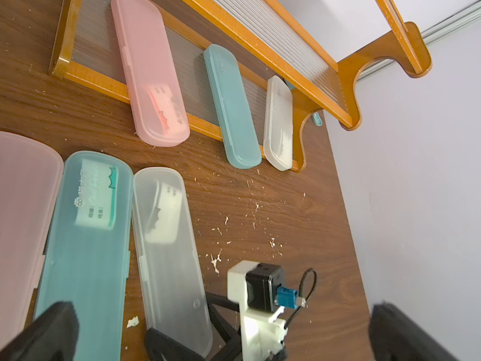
Where's the frosted case at column 174, row 296 relative to the claw, left or right? Left
Forward distance along the gripper's pointing direction, fingertips to the teal pencil case at column 86, row 265 in mm? A rough figure will do. 131 millimeters
What's the distance to the frosted case at column 174, row 296 from the camera position in mm? A rough figure will do. 325 millimeters
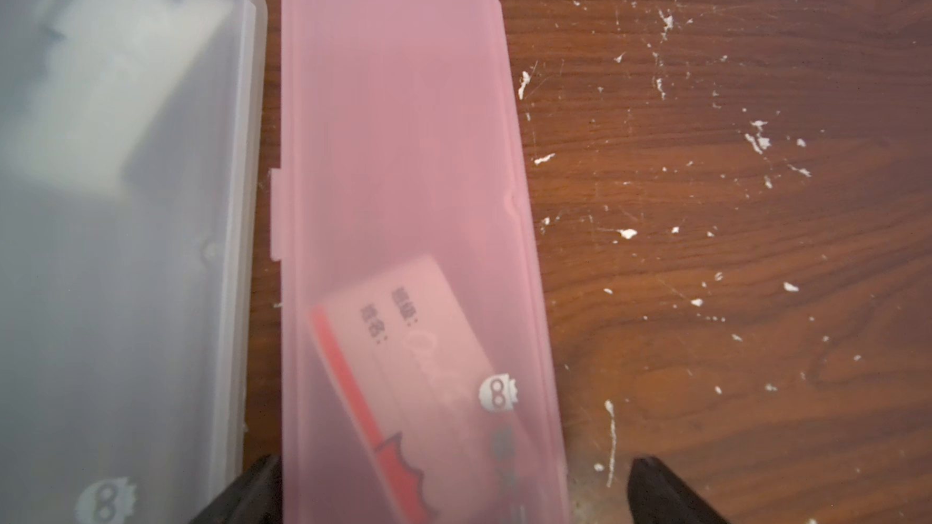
Where's the pink pencil case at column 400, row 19 relative to the claw, left or right? Left
Forward distance along the gripper's pointing direction, fingertips to the pink pencil case in mm? A rough figure will do. 87 millimeters
